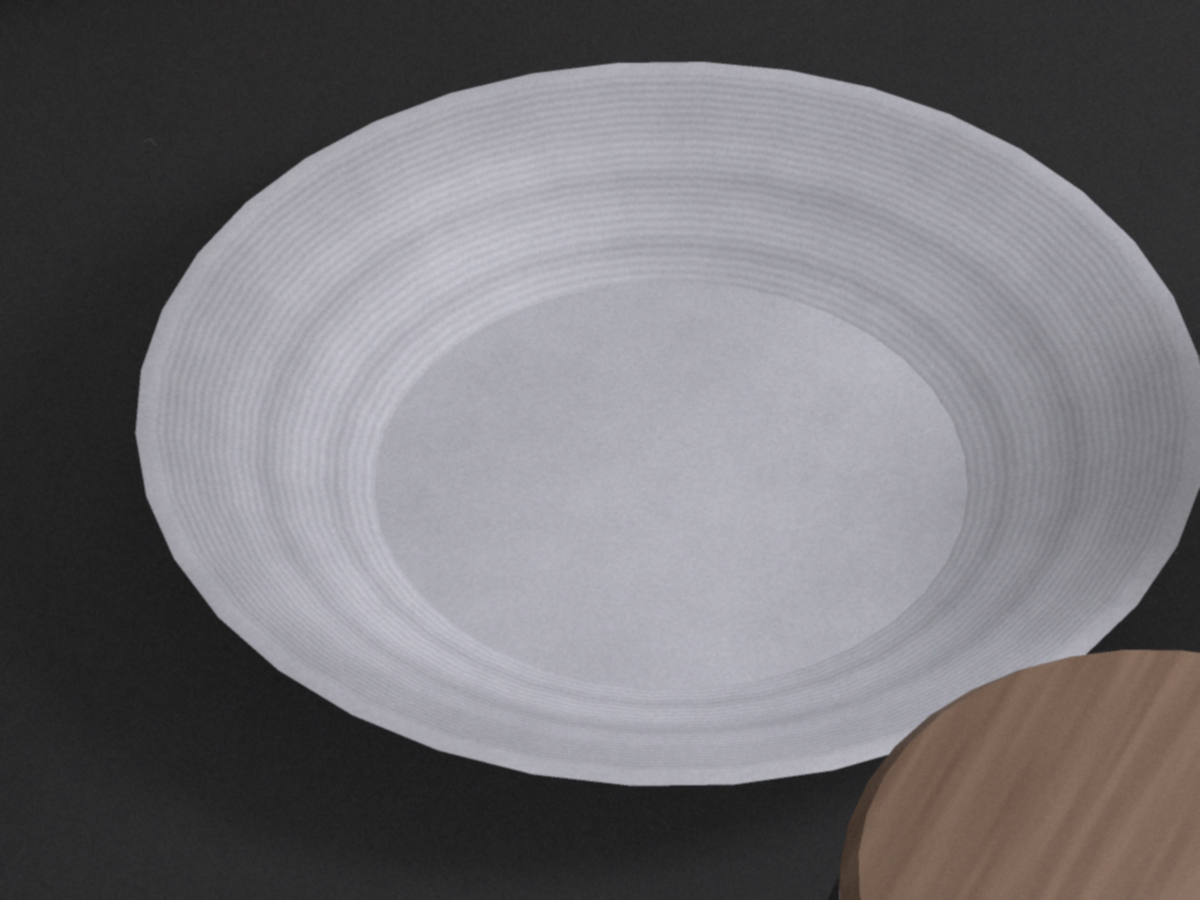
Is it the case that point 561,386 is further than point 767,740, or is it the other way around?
point 561,386

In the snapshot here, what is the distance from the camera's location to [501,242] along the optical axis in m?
0.79

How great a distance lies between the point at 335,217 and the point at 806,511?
0.10 m

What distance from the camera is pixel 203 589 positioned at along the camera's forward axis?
71.5 centimetres

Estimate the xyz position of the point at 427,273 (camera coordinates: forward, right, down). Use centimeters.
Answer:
(78.5, -2.8, -2.9)

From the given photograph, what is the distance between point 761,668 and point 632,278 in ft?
0.30

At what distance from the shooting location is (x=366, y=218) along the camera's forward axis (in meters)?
0.79

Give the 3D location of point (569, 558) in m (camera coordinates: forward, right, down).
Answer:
(0.744, -0.005, 0.017)

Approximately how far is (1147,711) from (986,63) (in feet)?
0.99

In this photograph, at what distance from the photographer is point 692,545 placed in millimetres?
746

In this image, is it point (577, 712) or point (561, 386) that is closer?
point (577, 712)

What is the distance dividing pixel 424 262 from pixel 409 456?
0.04 m

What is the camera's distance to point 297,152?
0.82m

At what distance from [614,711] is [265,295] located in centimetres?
10.2

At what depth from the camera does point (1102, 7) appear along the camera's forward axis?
2.792ft

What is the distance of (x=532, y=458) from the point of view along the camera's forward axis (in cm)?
76.1

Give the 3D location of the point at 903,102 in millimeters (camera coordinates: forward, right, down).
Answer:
(798, 51, -58)

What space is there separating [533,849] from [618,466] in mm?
79

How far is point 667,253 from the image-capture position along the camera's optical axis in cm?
79.3

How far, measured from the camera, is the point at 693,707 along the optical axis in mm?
715
